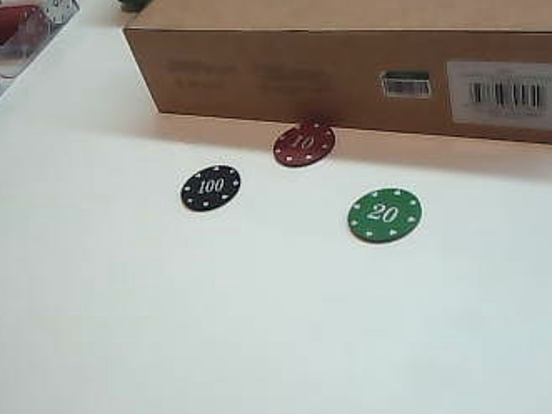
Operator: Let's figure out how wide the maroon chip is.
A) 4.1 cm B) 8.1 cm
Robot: A
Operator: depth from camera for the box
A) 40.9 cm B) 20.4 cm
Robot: A
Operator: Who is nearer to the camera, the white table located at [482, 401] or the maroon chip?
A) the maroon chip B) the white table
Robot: B
